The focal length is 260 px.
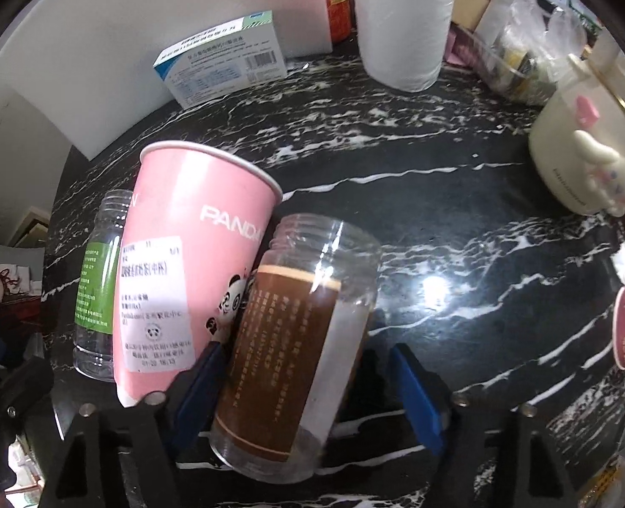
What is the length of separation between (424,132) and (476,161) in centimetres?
4.8

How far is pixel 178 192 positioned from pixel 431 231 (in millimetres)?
149

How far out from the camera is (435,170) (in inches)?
6.77

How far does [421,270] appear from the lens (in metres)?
0.154

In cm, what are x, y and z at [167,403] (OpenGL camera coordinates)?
(-4.7, -4.8, -6.5)

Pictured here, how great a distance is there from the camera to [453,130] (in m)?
0.181

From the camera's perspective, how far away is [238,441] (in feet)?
0.284

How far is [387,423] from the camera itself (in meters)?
0.130

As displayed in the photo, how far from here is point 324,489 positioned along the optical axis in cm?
11.9

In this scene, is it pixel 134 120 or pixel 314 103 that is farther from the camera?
pixel 134 120

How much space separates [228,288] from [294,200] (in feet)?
0.278

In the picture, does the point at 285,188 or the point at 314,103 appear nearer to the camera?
the point at 285,188

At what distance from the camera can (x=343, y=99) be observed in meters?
0.204

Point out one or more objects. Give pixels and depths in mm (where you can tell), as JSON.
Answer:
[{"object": "cream kettle", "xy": [579, 143]}, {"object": "pink cup", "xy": [182, 258], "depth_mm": 102}]

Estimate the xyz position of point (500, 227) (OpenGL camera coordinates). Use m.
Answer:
(0.137, 0.022, -0.153)

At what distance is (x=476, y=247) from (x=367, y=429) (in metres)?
0.139

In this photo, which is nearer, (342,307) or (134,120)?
(342,307)

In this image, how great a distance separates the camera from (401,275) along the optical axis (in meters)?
0.155
